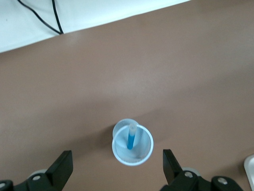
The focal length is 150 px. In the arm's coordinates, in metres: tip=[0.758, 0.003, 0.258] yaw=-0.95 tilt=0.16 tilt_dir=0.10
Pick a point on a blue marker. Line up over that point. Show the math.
Blue marker: at (130, 140)
Going straight down, the gripper lands at: (115, 119)
Offset right in the image ≈ 0.034 m
Offset up in the image ≈ -0.040 m
Image right, in the arm's axes = (cos(yaw), sin(yaw)) = (cos(-0.95), sin(-0.95)) = (0.582, -0.813)
Image up, in the arm's axes = (-sin(yaw), cos(yaw)) = (0.813, 0.582)
Move = offset right · image right + offset up · image up = 0.034 · (0.582, -0.813) + (-0.040) · (0.813, 0.582) = (-0.013, -0.051) m
Goal = tip + move = (0.758, 0.003) + (-0.013, -0.051) = (0.745, -0.048) m
Length of the move = √((-0.013)² + (-0.051)²) = 0.053 m
Lined up to begin with (within 0.02 m)? 0.053 ≥ 0.02, so no
